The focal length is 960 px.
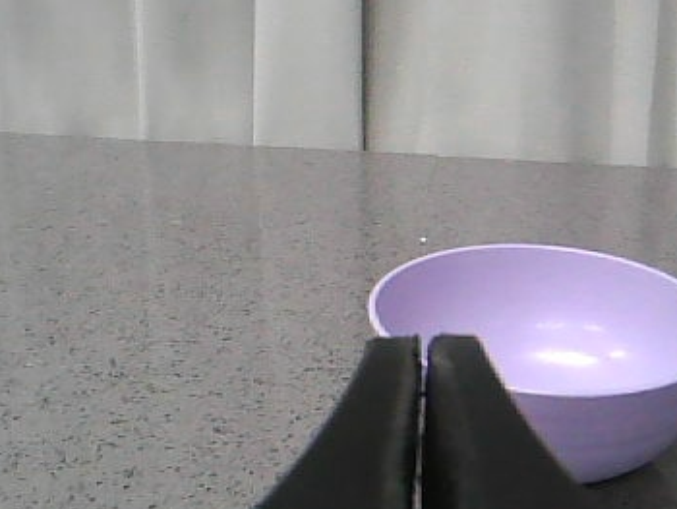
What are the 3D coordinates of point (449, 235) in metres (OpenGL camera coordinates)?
(0.071, 0.012, -0.614)

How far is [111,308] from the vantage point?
20.22 inches

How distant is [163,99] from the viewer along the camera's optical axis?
0.823 meters

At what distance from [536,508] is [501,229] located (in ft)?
1.815

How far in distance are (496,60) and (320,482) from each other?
2.362 feet

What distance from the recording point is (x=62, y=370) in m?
0.451

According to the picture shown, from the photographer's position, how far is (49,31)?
2.695 feet

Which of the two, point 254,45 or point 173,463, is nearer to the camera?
point 173,463

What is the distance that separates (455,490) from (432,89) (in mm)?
725

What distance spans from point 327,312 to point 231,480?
14.9 centimetres

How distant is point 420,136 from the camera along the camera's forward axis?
0.805 m

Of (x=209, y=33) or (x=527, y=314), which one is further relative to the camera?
(x=209, y=33)

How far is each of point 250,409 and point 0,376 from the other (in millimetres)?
115

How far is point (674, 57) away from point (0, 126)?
1.863 feet

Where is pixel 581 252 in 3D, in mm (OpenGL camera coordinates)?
(105, 0, -414)

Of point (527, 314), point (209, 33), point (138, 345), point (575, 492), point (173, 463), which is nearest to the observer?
point (575, 492)

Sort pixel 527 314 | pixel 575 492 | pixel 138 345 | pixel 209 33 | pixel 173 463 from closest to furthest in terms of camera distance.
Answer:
pixel 575 492 → pixel 173 463 → pixel 527 314 → pixel 138 345 → pixel 209 33

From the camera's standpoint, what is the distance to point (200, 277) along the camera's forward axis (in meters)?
0.552

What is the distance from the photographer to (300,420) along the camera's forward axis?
0.405 metres

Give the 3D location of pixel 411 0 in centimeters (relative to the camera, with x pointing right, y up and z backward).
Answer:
(5.8, 20.6, -77.1)

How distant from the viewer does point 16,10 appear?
81.3 cm

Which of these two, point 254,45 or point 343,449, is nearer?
point 343,449

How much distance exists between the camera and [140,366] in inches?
17.86
